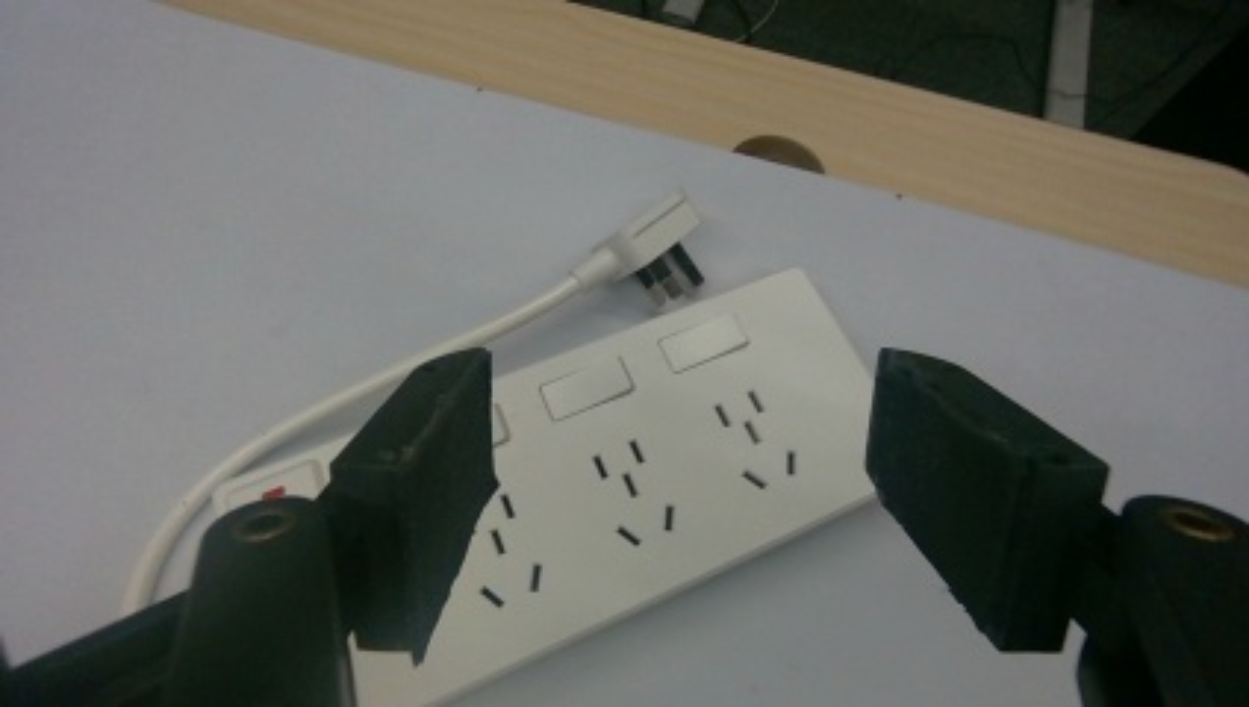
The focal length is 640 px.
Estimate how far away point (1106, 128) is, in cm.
115.0
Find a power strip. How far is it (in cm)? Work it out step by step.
Location: (681, 431)
Edges: (534, 366), (646, 606)
Size in the image = √((646 − 534)² + (606 − 366)²) = 265 px
Physical size ≈ 8.4 cm
Distance from the camera = focal length × physical size ÷ size in the image = 640 × 8.4 ÷ 265 = 20.3 cm
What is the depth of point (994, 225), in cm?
28.0
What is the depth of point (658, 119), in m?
0.324
